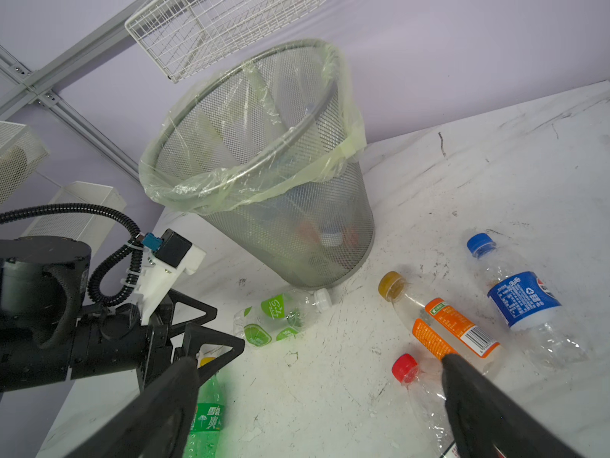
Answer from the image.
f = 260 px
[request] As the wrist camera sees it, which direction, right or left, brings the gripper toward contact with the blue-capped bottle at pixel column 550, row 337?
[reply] Right.
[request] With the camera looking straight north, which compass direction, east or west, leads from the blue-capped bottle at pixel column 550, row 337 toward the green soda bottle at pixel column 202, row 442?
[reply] West.
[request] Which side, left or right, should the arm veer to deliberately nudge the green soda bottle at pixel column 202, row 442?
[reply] Left.
